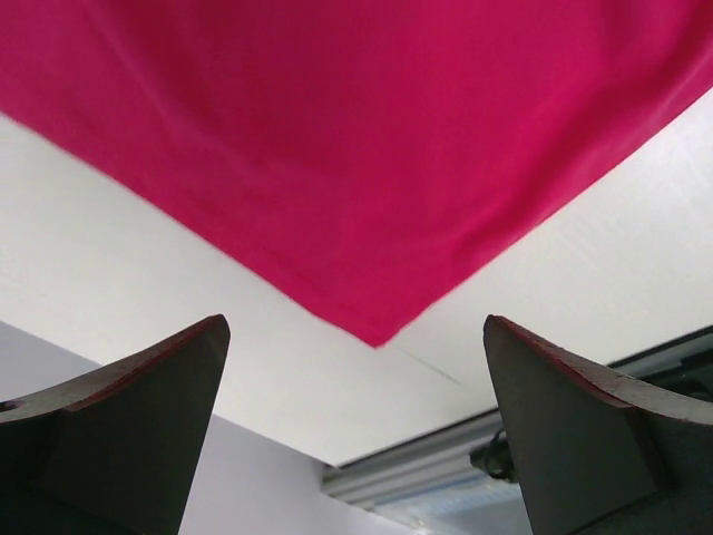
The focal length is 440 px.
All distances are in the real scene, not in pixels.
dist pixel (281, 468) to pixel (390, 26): 19.3 inches
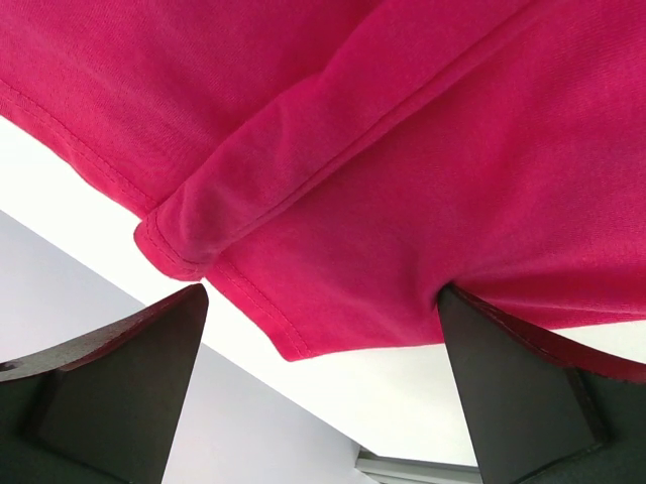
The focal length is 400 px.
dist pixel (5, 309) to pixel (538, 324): 14.3 inches
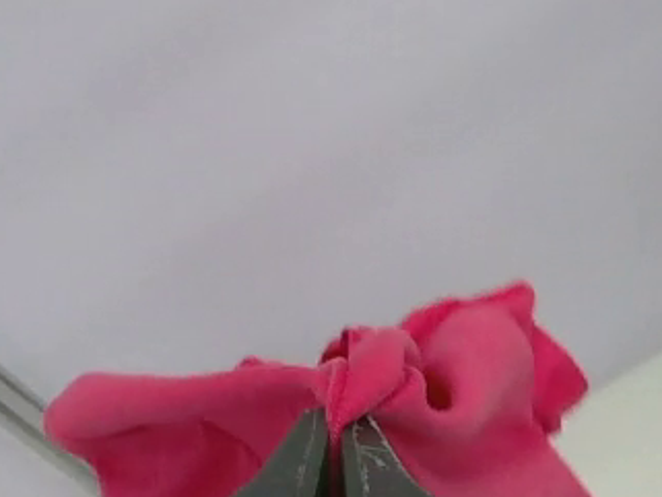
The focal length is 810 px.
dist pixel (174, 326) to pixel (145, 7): 10.2 inches
